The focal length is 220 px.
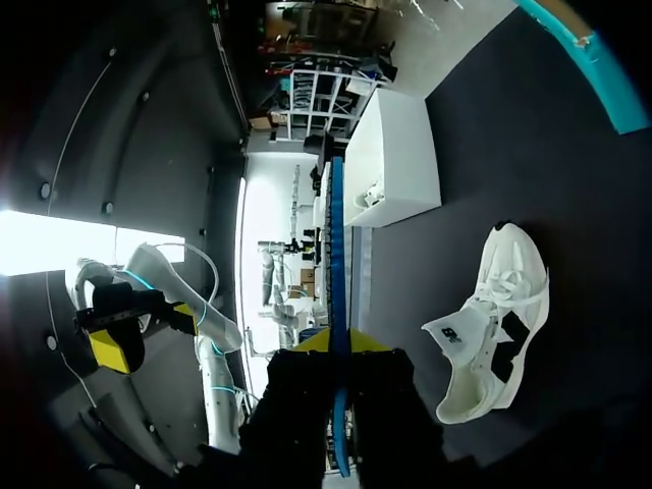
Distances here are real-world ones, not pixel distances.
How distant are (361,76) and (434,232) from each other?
3147 millimetres

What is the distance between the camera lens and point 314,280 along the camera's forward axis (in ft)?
14.68

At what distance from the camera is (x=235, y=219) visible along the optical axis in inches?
169.25

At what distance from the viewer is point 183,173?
293.5 cm

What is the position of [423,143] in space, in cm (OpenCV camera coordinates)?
(18.9, -24.8, 42.3)

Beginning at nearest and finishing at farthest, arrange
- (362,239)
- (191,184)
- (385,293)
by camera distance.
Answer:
(385,293)
(362,239)
(191,184)

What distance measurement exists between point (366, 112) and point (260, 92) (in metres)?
3.10

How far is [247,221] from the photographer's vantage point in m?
4.47

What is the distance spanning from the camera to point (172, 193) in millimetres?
2703

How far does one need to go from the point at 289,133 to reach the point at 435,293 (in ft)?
15.62

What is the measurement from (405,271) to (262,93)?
3421mm

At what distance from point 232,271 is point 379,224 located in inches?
174.22

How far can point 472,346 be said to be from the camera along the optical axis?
0.18 metres

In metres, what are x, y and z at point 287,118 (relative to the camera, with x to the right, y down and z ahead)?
(-1.078, -2.661, 3.622)

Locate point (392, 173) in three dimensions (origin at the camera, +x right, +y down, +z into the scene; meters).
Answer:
(0.102, -0.154, 0.399)

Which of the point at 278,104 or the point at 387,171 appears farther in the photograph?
the point at 278,104

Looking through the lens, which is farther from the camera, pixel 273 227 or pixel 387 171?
pixel 273 227

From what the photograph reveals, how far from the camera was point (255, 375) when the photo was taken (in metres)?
4.39

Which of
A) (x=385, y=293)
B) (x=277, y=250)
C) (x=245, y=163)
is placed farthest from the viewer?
(x=245, y=163)

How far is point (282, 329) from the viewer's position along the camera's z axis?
174.7 centimetres

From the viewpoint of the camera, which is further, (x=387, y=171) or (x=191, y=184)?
(x=191, y=184)

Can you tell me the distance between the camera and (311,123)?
3985 millimetres

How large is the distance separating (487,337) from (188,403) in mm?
4812
